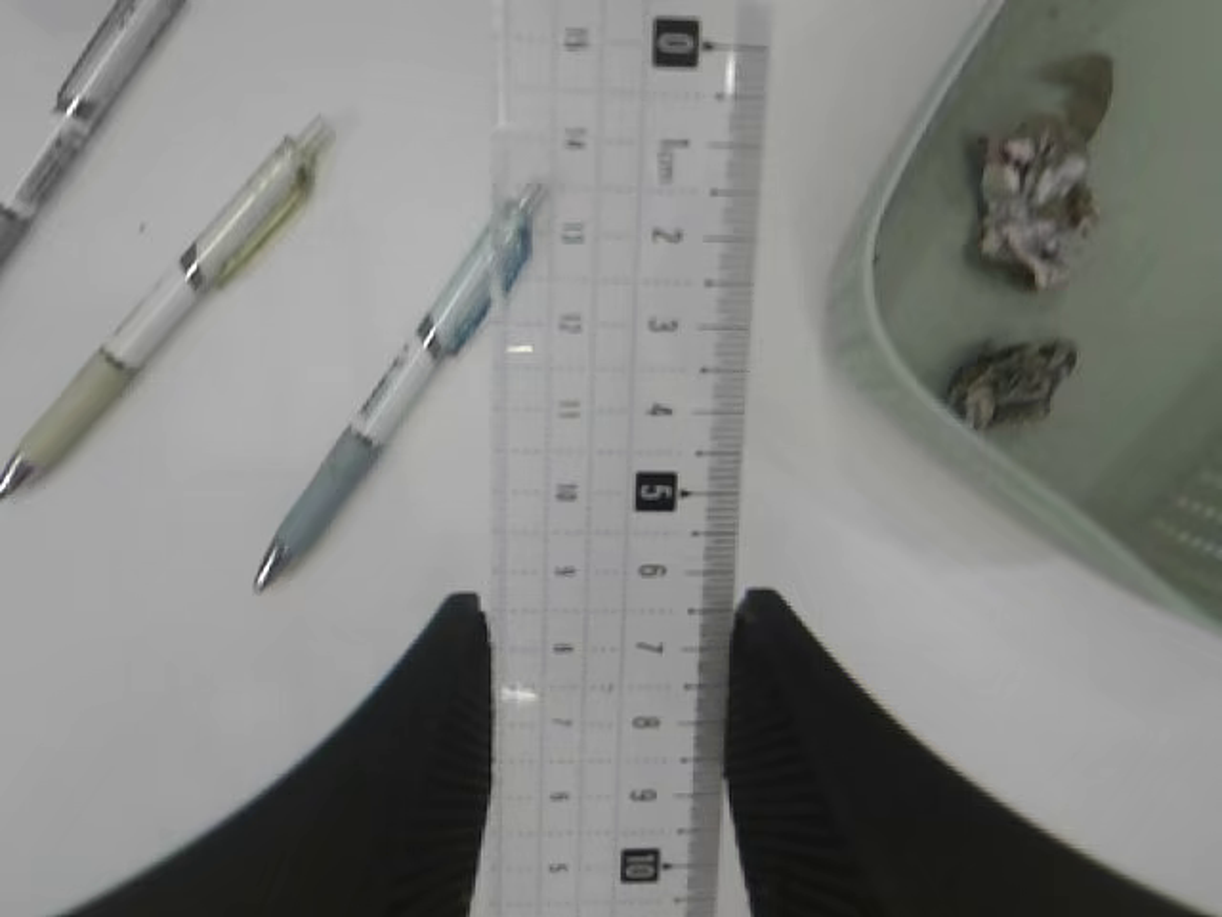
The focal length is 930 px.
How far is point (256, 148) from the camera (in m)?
0.30
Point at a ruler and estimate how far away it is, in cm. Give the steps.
Pixel: (615, 440)
Endpoints: (493, 455), (739, 461)
Size in pixels = √((739 − 493)² + (461 − 455)²) = 246 px
True size ≈ 3.1 cm
Distance from the camera = focal length × true size ÷ size in pixels = 930 × 3.1 ÷ 246 = 11.7 cm
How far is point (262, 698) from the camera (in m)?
0.29
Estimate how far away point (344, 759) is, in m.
0.08
